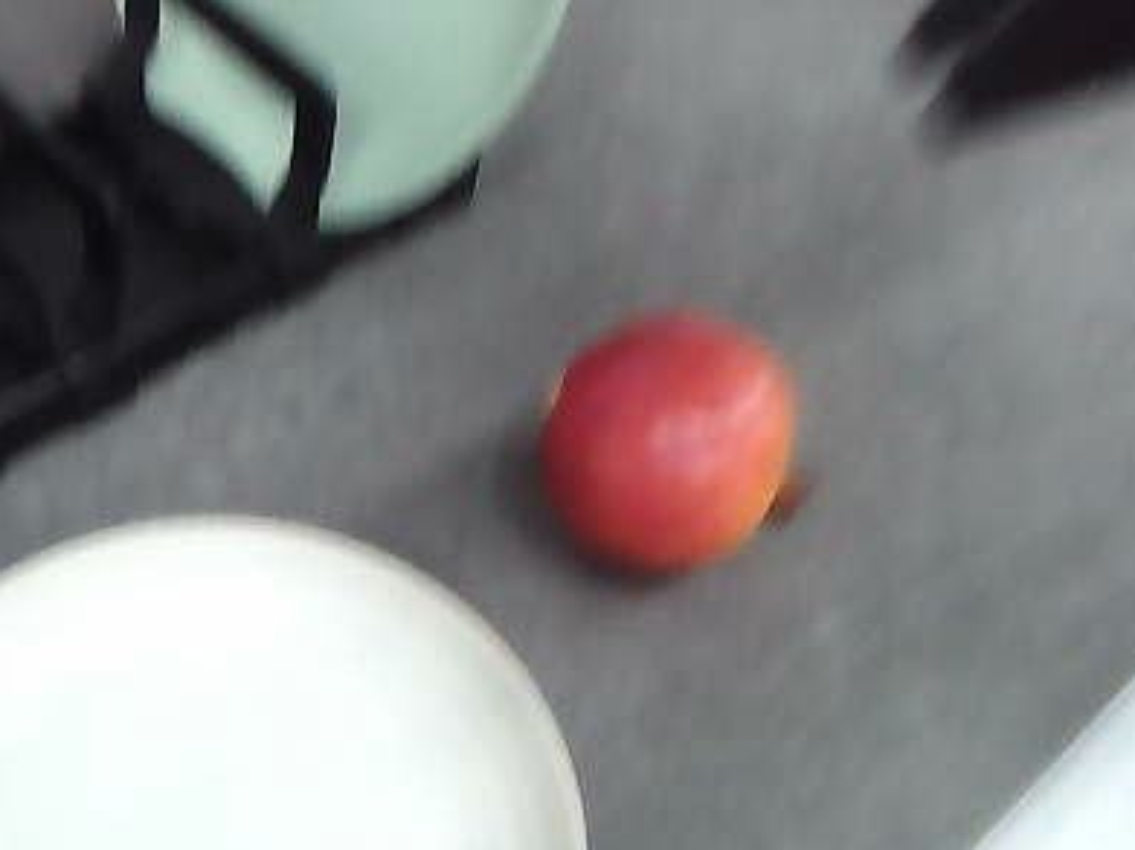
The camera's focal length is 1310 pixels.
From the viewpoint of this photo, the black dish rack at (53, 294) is 46 cm away.
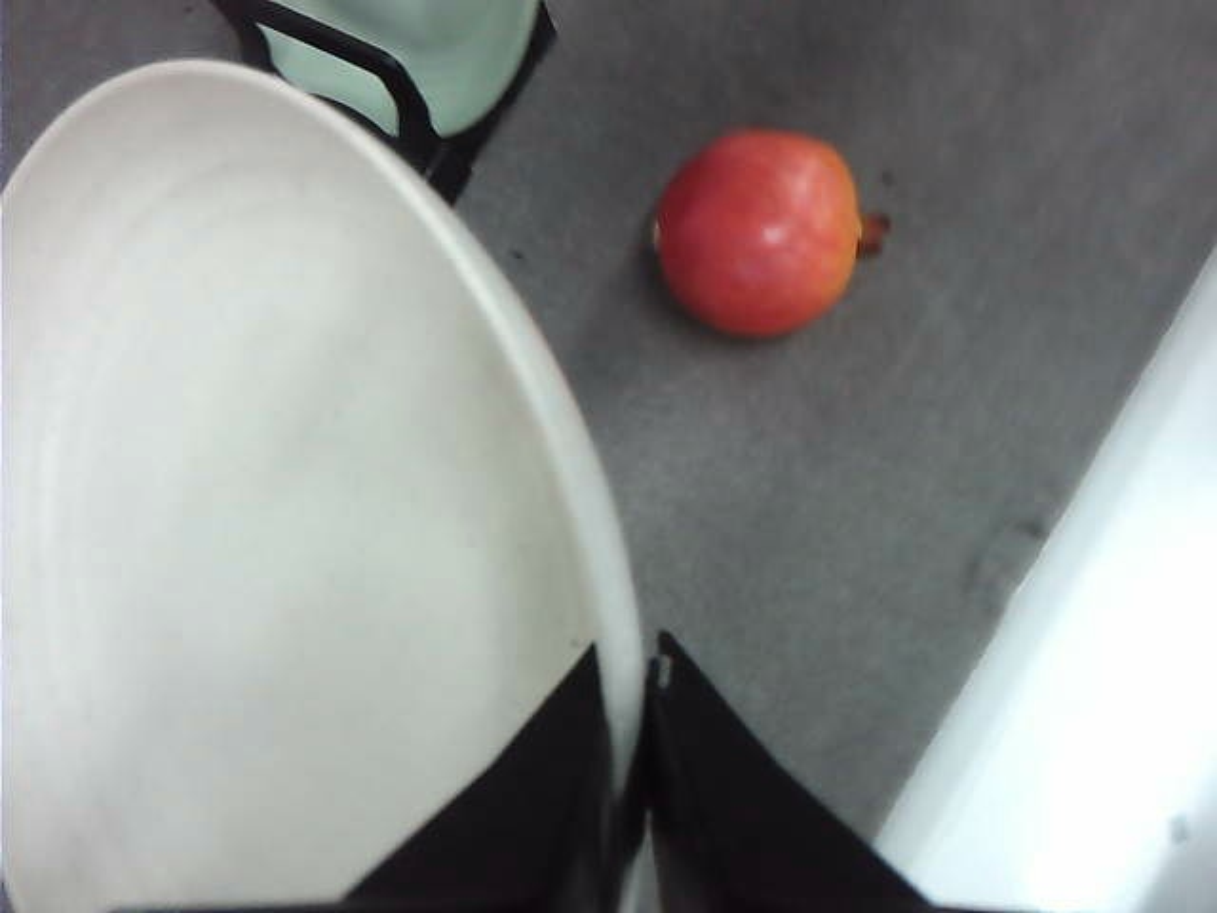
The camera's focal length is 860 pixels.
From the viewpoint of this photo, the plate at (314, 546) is 16 cm away.
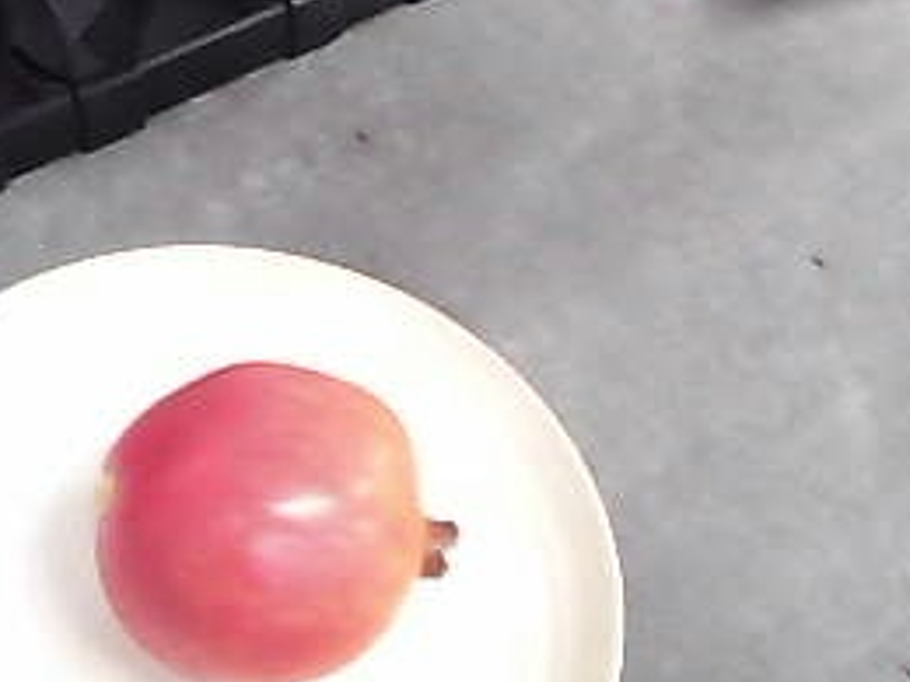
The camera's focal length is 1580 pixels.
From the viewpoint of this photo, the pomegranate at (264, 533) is 36 cm away.
